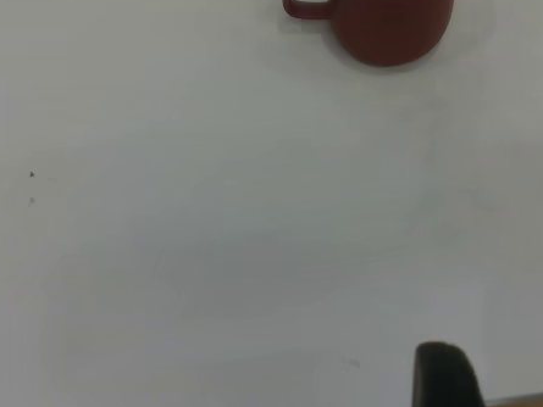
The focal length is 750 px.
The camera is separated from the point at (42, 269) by 420 millimeters.
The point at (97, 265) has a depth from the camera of 420 millimeters.
